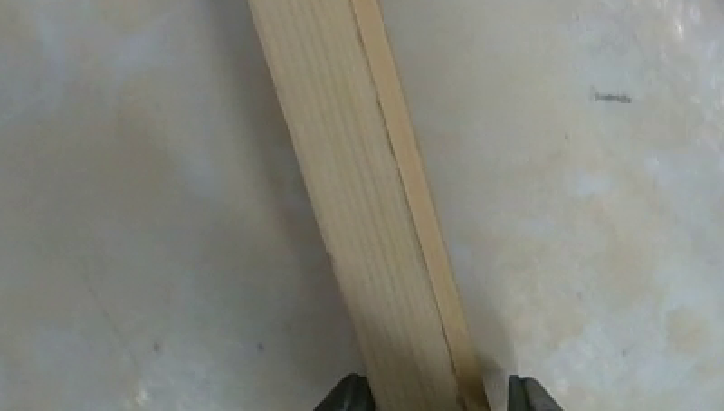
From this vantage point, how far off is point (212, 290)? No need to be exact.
Around 15 cm.

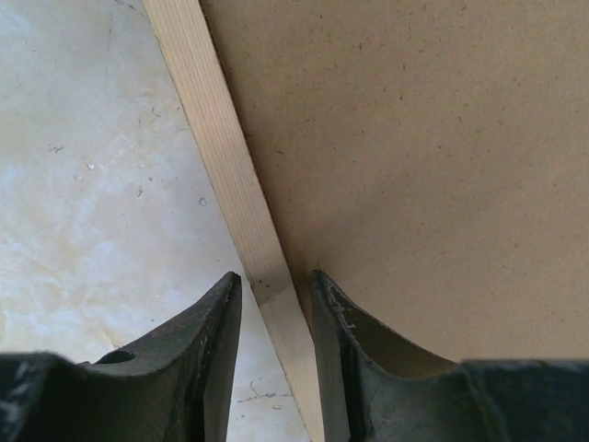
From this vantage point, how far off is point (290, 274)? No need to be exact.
Around 14 cm.

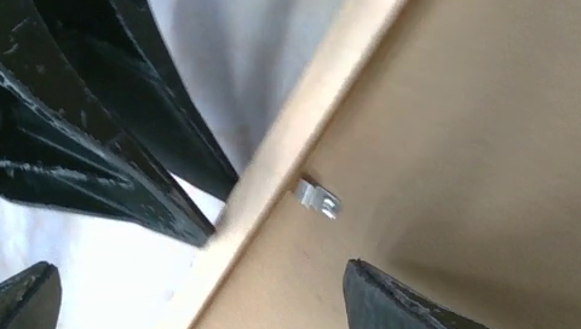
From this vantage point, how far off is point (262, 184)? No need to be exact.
Around 17 cm.

